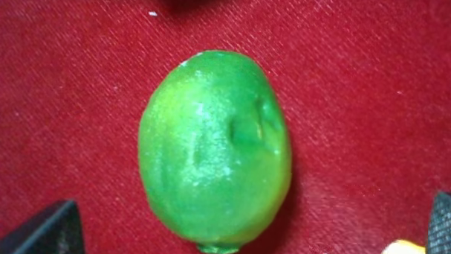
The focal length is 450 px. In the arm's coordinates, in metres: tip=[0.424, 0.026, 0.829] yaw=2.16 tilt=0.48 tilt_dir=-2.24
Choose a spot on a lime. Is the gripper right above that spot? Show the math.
Lime: at (215, 147)
Where the gripper would land: (262, 202)
Error right in the image ≈ -0.016 m
Error up in the image ≈ 0.021 m
Image right, in the arm's axes = (cos(yaw), sin(yaw)) = (cos(2.16), sin(2.16)) = (-0.556, 0.831)
Image up, in the arm's axes = (-sin(yaw), cos(yaw)) = (-0.831, -0.556)
Move = error right × image right + error up × image up = -0.016 × (-0.556, 0.831) + 0.021 × (-0.831, -0.556) = (-0.009, -0.025) m
Goal = tip + move = (0.424, 0.026) + (-0.009, -0.025) = (0.415, 0.001) m
Length of the move = √((-0.009)² + (-0.025)²) = 0.027 m
Lined up (within 0.02 m)? 0.027 ≥ 0.02, so no
